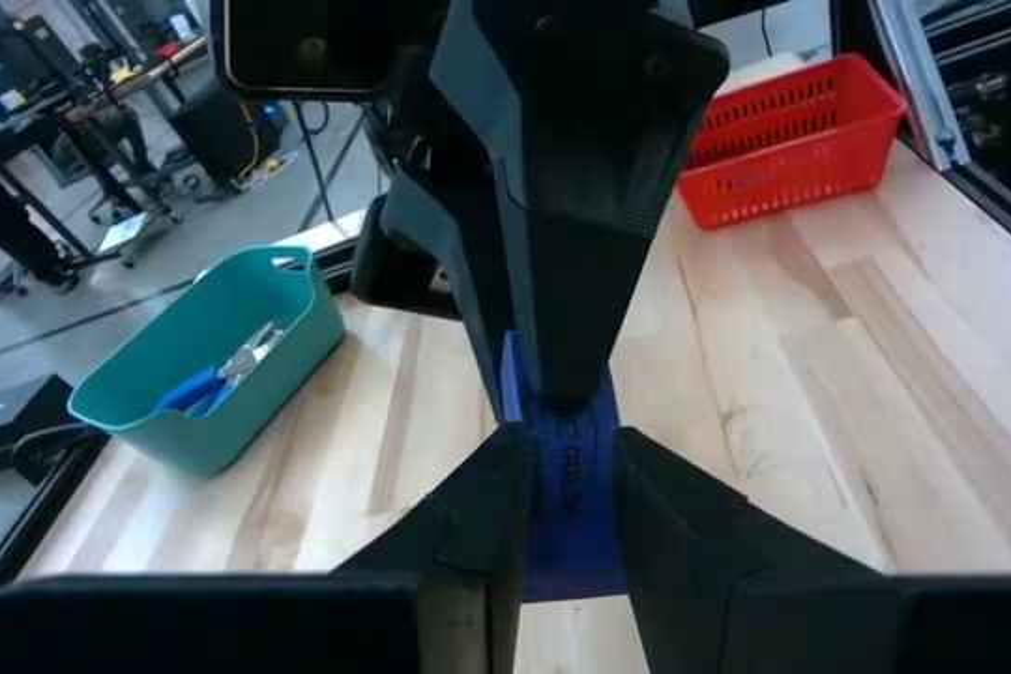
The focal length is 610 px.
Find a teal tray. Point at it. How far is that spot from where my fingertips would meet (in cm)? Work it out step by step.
Where the fingertips would meet: pixel (568, 448), depth ≈ 11.0 cm
Teal tray: pixel (264, 287), depth ≈ 58.2 cm
Forward = object depth - fingertip depth = 58.2 - 11.0 = 47.2 cm
Right of the fingertips ≈ -24.9 cm
Down from the fingertips ≈ -7.2 cm
Total distance = √(forward² + right² + down²) = √(47.2² + (-24.9)² + (-7.2)²) = 53.8 cm
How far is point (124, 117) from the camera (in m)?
3.636
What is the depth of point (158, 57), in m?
3.759
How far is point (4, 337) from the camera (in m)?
3.487
